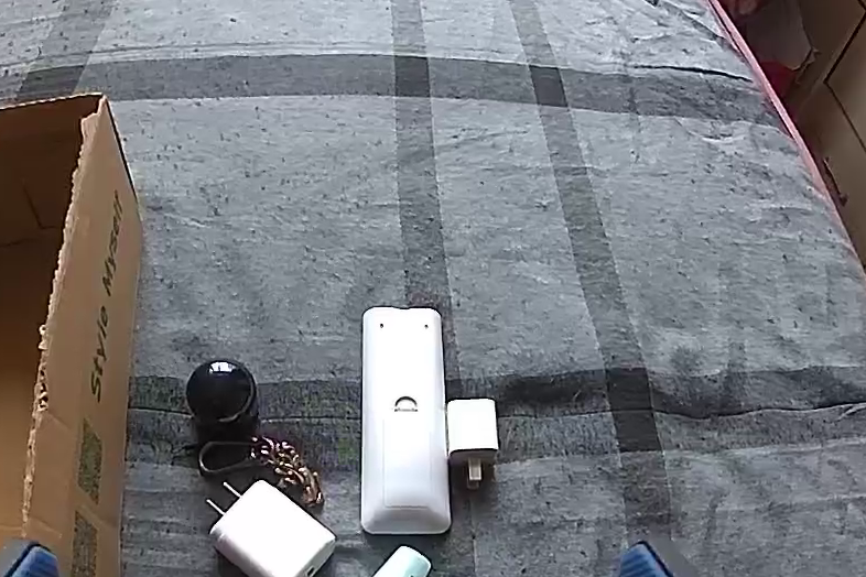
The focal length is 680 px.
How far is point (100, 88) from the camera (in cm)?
51.4
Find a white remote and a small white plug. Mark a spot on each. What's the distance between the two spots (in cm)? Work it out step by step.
White remote: at (401, 341), depth ≈ 39.2 cm
Small white plug: at (468, 416), depth ≈ 36.1 cm
Gap in the image plane ≈ 5.3 cm
Depth gap = 39.2 − 36.1 = 3.1 cm
Total distance = √(gap in the image plane² + depth gap²) = √(5.3² + 3.1²) = 6.1 cm
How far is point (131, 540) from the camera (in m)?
0.341
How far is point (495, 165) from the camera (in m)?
0.479
